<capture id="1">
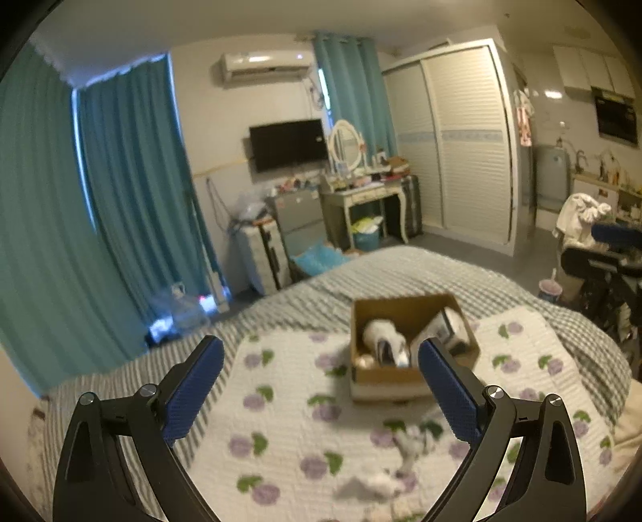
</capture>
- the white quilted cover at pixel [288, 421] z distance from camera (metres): 0.38
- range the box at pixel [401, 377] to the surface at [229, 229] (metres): 2.02
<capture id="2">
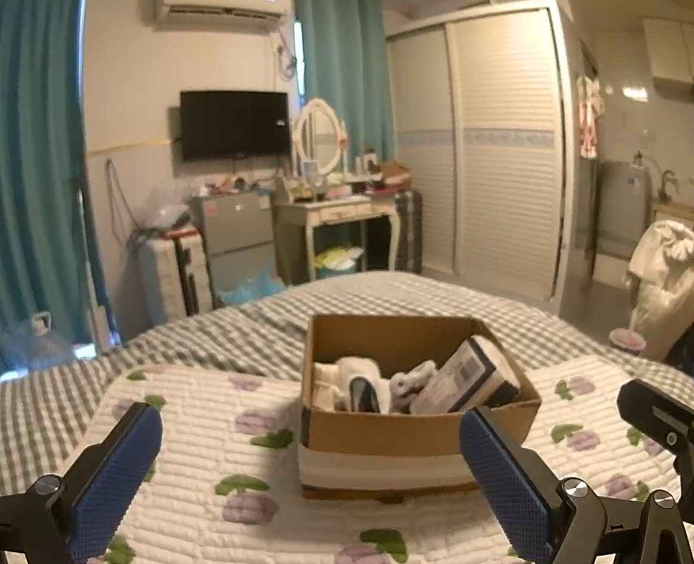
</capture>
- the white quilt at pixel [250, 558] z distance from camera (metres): 0.23
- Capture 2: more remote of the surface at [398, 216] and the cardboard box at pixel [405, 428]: surface at [398, 216]
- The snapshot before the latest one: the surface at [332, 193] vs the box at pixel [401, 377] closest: box at pixel [401, 377]
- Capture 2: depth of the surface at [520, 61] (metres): 1.85
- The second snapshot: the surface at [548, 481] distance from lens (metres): 0.07
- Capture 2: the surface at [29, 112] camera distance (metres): 1.26
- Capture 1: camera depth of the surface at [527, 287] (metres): 1.41
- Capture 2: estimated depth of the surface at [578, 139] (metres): 1.92
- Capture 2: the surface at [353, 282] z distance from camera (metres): 0.83
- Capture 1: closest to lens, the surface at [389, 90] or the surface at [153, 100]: surface at [153, 100]
